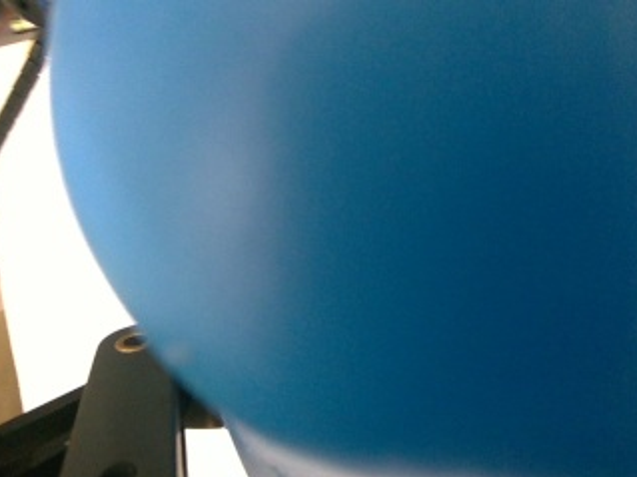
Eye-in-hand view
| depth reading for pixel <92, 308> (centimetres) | 27.9 |
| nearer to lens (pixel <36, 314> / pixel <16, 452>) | pixel <16, 452> |
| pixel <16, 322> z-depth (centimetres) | 27.3 |
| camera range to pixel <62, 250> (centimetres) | 31.1 |
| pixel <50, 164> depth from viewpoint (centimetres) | 37.3 |
